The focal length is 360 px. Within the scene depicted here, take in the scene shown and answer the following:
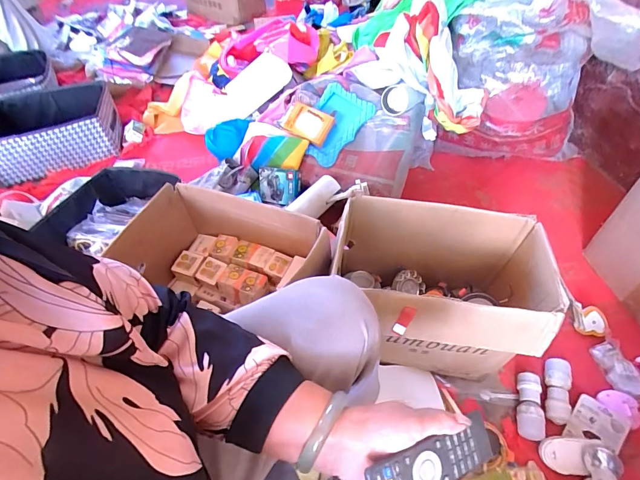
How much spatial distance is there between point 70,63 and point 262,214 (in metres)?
2.22

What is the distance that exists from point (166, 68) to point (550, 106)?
5.847ft

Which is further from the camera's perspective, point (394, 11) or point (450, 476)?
point (394, 11)

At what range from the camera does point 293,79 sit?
4.478 feet

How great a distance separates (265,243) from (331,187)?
28.9 centimetres

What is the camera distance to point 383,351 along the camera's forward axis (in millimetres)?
736

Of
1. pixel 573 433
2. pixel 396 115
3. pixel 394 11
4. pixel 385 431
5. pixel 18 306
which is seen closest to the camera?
pixel 18 306

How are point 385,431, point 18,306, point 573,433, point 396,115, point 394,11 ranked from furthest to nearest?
point 394,11 → point 396,115 → point 573,433 → point 385,431 → point 18,306

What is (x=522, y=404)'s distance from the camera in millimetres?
740

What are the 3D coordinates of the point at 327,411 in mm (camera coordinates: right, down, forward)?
(7, 157, 331)

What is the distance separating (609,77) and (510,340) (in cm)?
101.8

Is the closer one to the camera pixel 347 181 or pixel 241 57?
pixel 347 181

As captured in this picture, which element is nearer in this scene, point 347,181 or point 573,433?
point 573,433

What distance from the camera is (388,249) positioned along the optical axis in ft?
2.67

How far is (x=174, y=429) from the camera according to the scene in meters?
0.26

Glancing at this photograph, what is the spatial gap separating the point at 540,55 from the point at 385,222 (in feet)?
2.05

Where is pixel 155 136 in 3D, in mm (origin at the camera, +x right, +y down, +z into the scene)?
(-684, -430, 1504)

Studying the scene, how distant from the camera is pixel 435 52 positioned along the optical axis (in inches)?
34.39

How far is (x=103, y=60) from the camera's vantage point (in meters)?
1.80

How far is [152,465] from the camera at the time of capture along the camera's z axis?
0.748ft

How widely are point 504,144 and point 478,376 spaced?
74.6 centimetres

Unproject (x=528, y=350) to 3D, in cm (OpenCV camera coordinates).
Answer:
(34.2, 18.1, 59.3)

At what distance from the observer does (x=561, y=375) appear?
0.76 metres
